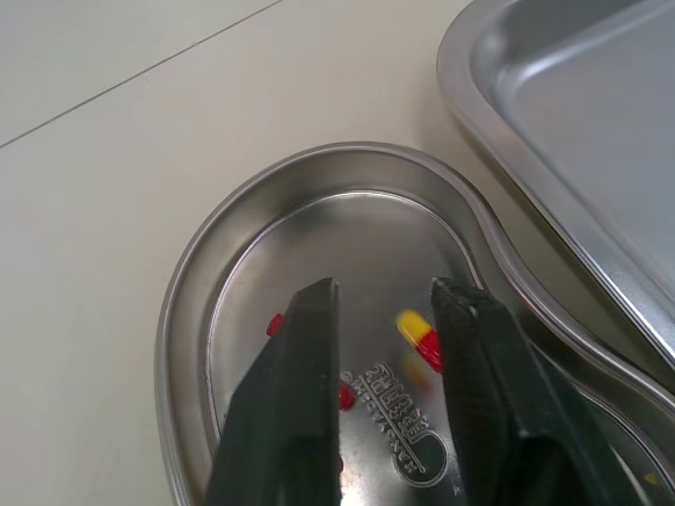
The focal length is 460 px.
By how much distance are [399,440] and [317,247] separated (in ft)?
0.23

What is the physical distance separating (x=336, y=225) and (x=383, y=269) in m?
0.02

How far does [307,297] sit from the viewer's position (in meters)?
0.09

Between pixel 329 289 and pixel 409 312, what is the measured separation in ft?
0.20

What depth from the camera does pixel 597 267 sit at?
4.83 inches

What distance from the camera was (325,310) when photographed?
0.268 ft

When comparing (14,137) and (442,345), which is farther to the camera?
(14,137)

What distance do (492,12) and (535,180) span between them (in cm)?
8.6

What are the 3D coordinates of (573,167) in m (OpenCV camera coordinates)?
(0.092, -0.033, 0.173)

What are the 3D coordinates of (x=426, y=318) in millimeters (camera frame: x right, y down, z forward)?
(28, 21, 144)

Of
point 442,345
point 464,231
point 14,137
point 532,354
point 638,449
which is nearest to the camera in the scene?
point 532,354

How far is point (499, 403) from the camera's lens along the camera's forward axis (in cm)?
6.0

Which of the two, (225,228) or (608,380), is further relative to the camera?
(225,228)

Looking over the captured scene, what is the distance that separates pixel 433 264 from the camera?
15.2cm

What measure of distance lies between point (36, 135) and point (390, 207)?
0.21m

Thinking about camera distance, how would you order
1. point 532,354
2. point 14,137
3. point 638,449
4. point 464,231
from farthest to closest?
point 14,137
point 464,231
point 638,449
point 532,354

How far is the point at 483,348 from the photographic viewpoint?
67mm

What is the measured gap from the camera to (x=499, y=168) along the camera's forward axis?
148 mm

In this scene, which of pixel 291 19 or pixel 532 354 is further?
pixel 291 19

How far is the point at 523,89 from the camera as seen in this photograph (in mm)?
195

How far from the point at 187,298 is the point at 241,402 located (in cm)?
9.6

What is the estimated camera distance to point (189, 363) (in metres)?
0.15

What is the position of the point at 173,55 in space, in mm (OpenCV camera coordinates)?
(-93, -112, 256)
